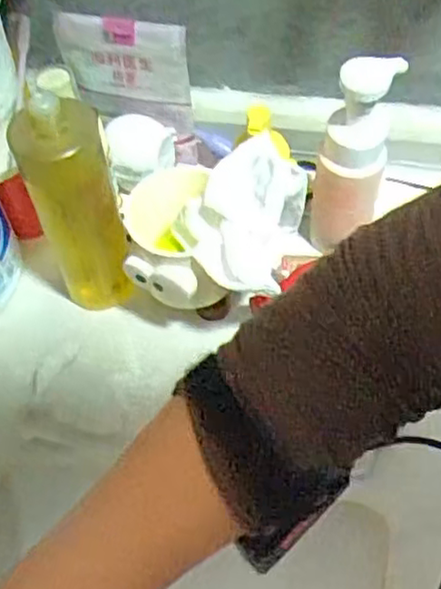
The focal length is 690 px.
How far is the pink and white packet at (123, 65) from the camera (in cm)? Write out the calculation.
Edges: (54, 37), (186, 37)
Physical span ~ 11.9 cm
Span in the image = 186 - 54 = 132 px
Depth = focal length * physical span / span in the image = 690 * 11.9 / 132 = 62.2 cm
